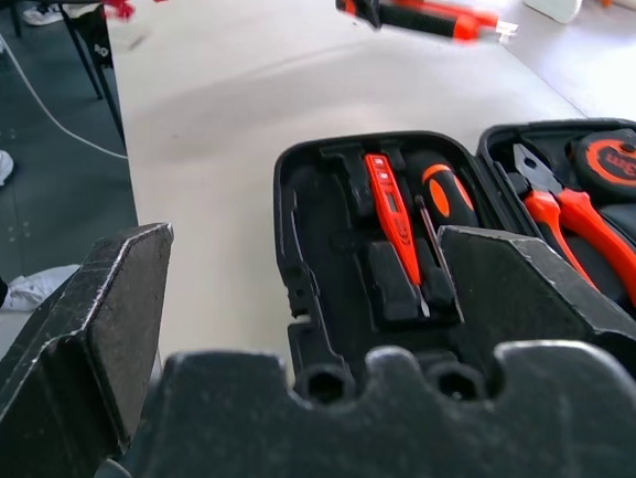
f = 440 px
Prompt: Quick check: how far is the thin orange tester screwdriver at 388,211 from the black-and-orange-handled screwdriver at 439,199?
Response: 35 mm.

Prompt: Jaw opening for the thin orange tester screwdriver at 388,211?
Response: 19 mm.

